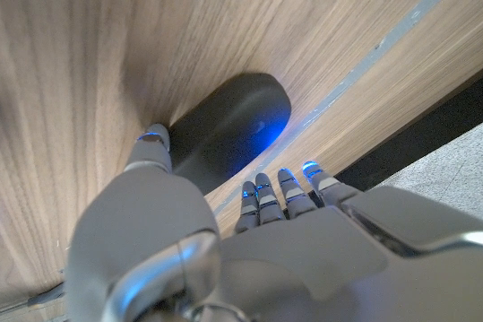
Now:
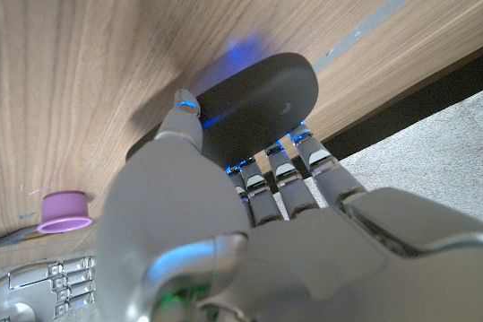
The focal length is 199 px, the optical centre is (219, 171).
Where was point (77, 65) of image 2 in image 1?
[96, 111]
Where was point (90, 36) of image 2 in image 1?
[105, 77]
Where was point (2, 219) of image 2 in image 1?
[44, 275]
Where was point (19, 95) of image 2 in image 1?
[42, 153]
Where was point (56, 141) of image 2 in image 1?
[84, 194]
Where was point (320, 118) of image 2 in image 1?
[368, 125]
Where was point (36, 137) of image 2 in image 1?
[65, 193]
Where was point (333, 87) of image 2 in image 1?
[385, 86]
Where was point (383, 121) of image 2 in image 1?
[451, 116]
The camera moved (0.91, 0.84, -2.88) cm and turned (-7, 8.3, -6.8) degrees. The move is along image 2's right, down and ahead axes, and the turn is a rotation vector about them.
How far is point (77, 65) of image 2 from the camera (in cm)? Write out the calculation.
Same point in image 1: (96, 111)
Lens distortion: small, but non-square pixels can throw off triangulation
Estimated depth ≈ 13.1 cm
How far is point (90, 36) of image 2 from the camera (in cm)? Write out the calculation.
Same point in image 1: (105, 77)
Lens distortion: small, but non-square pixels can throw off triangulation
Estimated depth ≈ 11.8 cm
